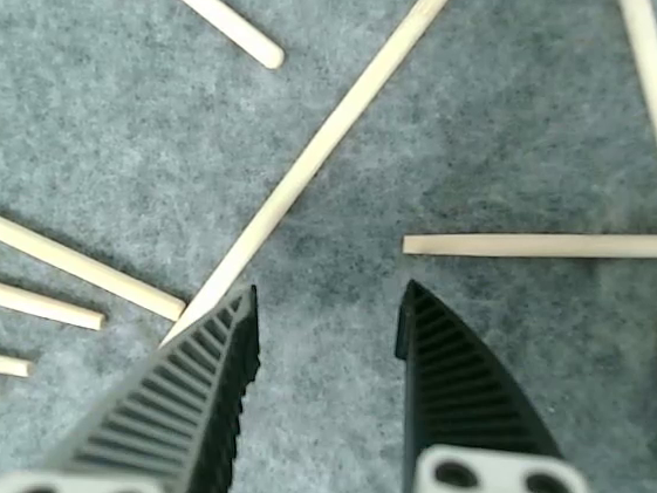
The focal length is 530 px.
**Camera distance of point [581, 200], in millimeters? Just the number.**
135

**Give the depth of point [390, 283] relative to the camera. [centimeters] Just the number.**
14.0

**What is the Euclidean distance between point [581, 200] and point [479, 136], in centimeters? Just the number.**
3.0

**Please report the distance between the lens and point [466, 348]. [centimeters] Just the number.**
10.2

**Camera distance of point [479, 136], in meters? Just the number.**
0.134

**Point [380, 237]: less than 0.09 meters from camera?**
nope

